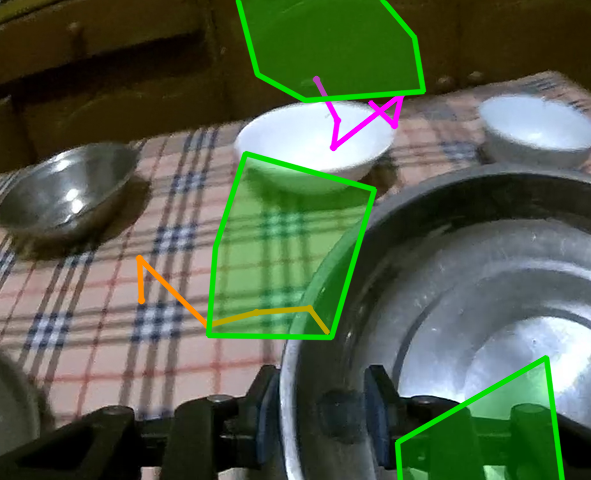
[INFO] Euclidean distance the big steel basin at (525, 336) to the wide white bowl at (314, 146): 14.0 inches
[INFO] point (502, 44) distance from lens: 27.0 inches
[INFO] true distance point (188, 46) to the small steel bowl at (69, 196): 13.4 inches
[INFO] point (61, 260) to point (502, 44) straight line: 27.9 inches
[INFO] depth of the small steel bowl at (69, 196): 19.4 inches
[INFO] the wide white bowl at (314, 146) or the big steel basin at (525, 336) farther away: The wide white bowl
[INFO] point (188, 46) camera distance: 27.6 inches
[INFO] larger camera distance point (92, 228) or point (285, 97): Point (285, 97)
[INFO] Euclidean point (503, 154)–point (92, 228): 15.8 inches
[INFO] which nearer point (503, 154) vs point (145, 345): Point (145, 345)
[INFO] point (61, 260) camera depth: 16.8 inches
